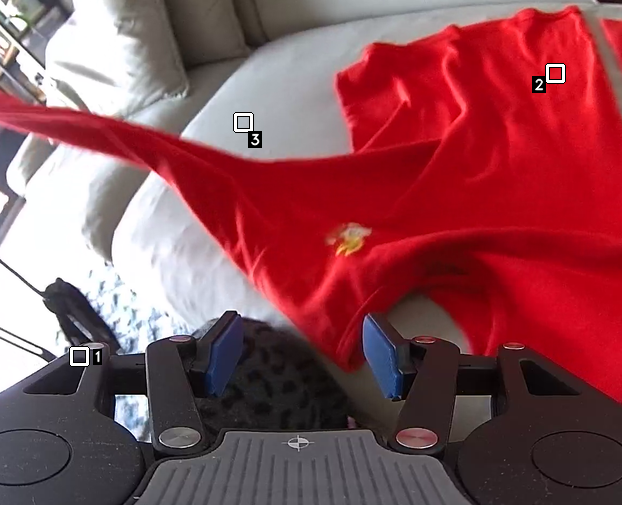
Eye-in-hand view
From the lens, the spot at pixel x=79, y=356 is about 8 cm away.
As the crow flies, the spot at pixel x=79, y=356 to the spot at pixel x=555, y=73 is 50 cm.
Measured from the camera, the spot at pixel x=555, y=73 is 37 cm away.
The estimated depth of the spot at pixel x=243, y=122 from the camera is 63 cm.
